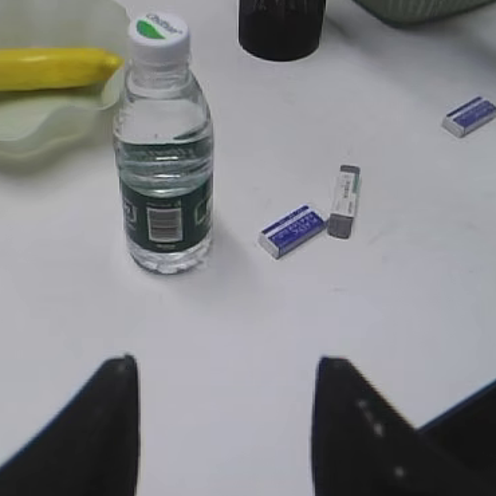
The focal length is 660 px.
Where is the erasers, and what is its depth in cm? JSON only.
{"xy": [294, 231], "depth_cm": 45.4}
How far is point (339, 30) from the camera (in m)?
0.635
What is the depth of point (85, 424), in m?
0.091
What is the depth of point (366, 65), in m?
0.597
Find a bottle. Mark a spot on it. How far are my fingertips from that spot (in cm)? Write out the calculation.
Where the fingertips would meet: pixel (225, 422), depth ~ 12.0 cm
Bottle: pixel (162, 158), depth ~ 36.4 cm
Forward = object depth - fingertip depth = 36.4 - 12.0 = 24.4 cm
Right of the fingertips ~ -2.9 cm
Down from the fingertips ~ -7.3 cm
Straight-line distance = sqrt(forward**2 + right**2 + down**2) = sqrt(24.4**2 + (-2.9)**2 + (-7.3)**2) = 25.6 cm
